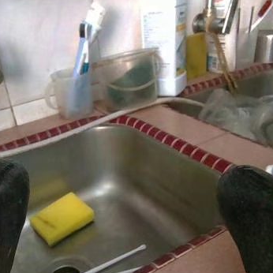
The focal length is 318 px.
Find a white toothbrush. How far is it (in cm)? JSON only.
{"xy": [99, 267], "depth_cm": 46.6}
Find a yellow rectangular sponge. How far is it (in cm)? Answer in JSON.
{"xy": [61, 216], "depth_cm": 54.4}
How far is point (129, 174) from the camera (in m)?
0.576
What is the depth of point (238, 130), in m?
0.670
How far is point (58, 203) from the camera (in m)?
0.563
